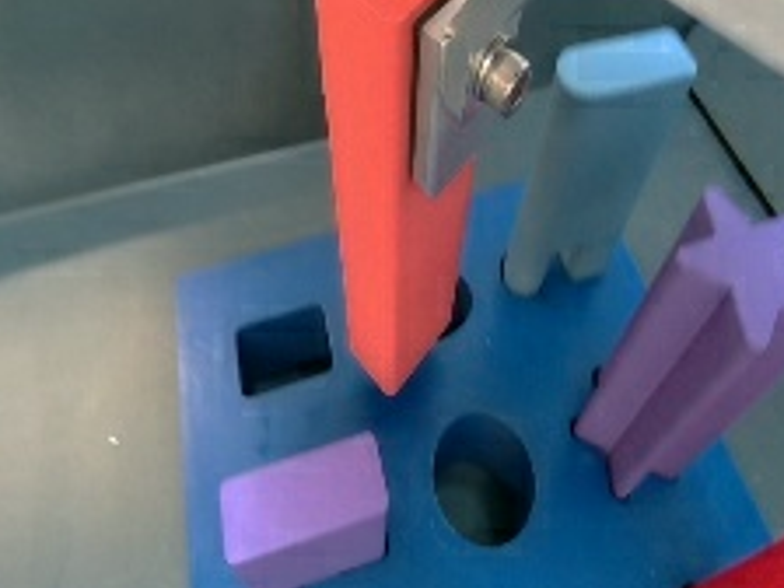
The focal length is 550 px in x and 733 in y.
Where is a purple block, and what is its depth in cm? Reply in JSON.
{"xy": [302, 519], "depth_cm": 17.3}
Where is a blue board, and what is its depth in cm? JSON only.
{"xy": [593, 579], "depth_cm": 21.2}
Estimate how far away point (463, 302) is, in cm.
28.3
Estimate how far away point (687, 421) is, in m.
0.179
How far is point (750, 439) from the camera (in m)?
0.289
